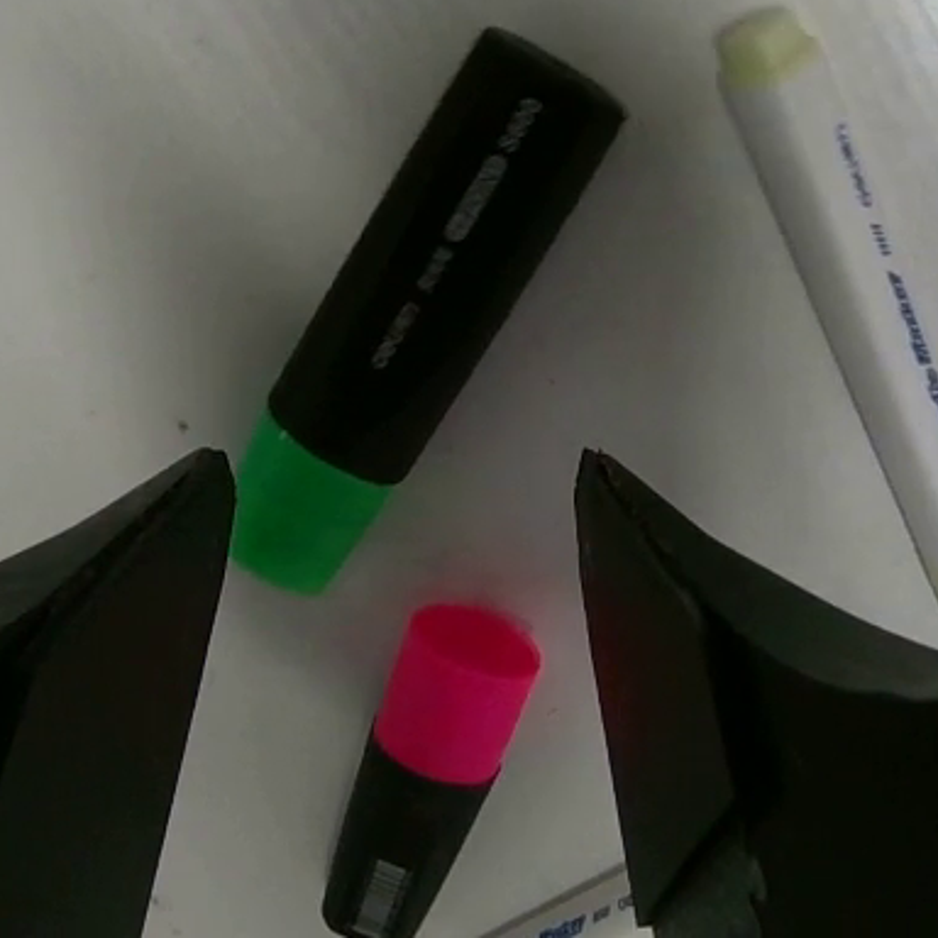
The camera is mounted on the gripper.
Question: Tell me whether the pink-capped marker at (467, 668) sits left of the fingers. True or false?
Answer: false

